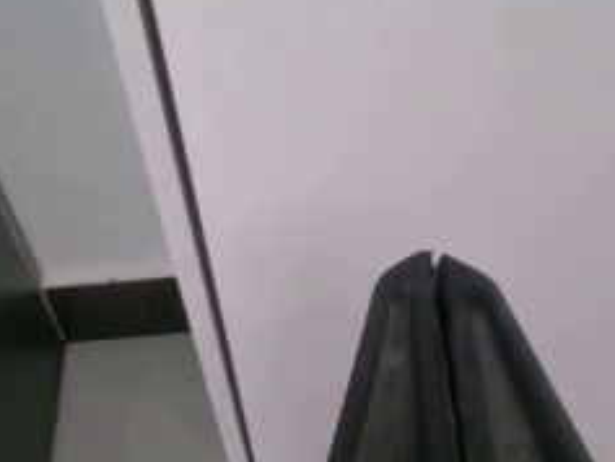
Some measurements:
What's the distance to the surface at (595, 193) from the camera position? Depth: 0.297 m.
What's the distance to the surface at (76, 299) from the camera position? Depth: 0.698 m.
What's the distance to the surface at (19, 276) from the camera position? Depth: 0.637 m.
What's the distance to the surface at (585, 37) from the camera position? Depth: 0.251 m.
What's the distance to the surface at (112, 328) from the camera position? Depth: 0.722 m.
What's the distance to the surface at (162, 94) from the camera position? Depth: 0.261 m.
